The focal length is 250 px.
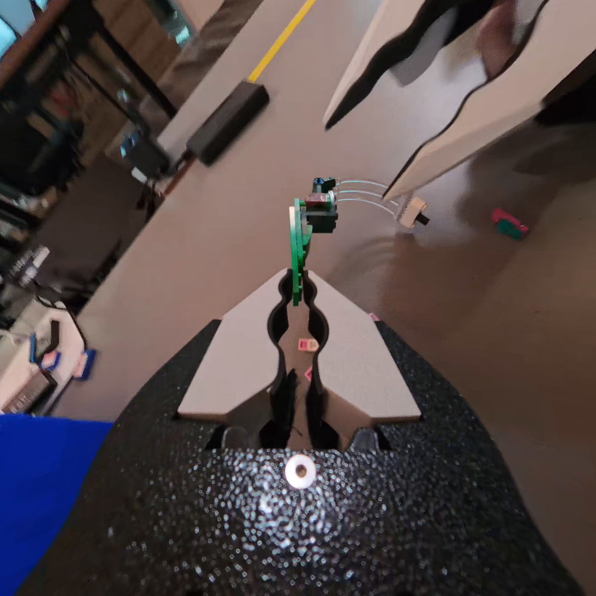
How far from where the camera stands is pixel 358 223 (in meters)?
0.210

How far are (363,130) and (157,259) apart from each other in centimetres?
28.5

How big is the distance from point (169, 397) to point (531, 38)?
0.177 metres

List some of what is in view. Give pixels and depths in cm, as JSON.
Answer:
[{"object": "white switch", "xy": [413, 212], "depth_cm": 16.3}, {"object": "green brick stem", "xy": [298, 255], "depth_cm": 14.2}]

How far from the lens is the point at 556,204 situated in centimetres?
15.2

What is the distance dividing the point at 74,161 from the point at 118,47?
787 millimetres

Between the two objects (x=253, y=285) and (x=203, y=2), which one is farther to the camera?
(x=203, y=2)

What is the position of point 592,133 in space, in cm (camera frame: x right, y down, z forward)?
(18.6, -10.4, 15.7)

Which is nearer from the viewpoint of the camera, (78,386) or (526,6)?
(526,6)

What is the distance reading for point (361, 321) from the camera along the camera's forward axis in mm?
95

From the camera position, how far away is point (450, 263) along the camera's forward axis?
16.7 centimetres

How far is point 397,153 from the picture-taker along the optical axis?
0.719ft

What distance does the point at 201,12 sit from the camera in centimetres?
295.0

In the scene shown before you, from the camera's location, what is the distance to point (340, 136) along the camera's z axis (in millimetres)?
259

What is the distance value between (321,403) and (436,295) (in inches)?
5.02

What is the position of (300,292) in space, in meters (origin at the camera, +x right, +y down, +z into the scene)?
(0.001, -0.003, 0.139)

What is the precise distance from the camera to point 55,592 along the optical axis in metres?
0.038

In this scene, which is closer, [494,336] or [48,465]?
[494,336]
